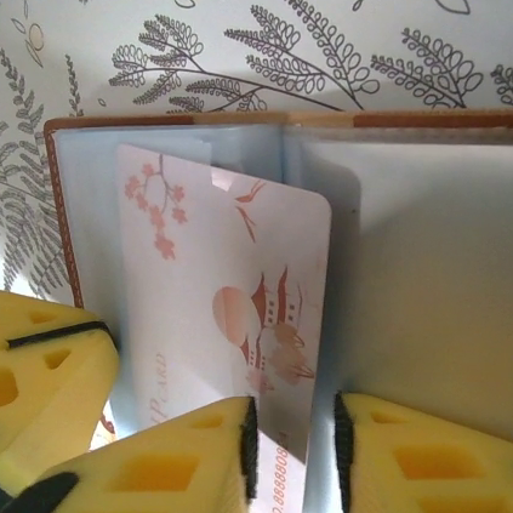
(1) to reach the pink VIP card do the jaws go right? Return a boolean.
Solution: False
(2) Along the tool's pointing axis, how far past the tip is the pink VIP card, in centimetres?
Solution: 1.3 centimeters.
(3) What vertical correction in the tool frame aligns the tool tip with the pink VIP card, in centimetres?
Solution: 3.1 centimeters up.
